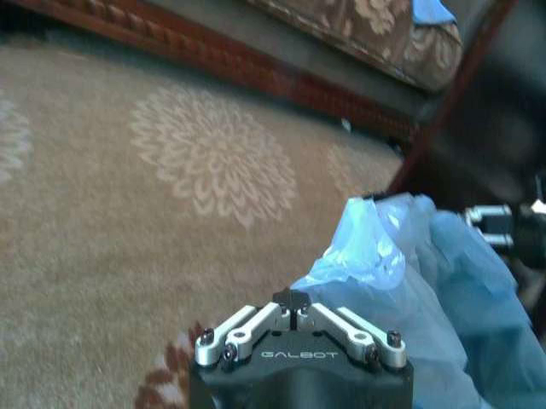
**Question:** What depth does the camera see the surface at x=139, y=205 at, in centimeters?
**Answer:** The range from the camera to the surface at x=139, y=205 is 50.7 centimeters.

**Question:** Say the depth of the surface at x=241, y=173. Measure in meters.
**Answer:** The distance between the lens and the surface at x=241, y=173 is 0.710 meters.

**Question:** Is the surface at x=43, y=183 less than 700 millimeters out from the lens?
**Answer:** Yes.

